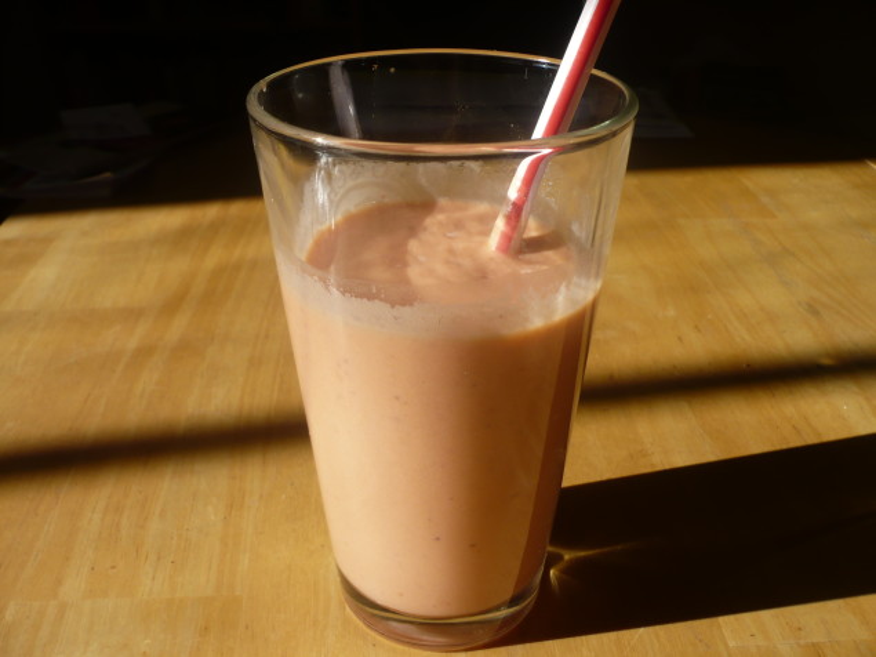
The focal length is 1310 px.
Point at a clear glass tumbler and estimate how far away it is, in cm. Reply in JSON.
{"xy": [438, 315], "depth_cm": 31.4}
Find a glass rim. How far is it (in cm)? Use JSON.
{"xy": [439, 148], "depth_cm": 29.1}
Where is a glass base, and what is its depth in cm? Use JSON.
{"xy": [440, 627], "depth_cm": 36.9}
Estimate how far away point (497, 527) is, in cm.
35.6
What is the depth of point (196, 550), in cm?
39.4
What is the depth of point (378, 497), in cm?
35.0
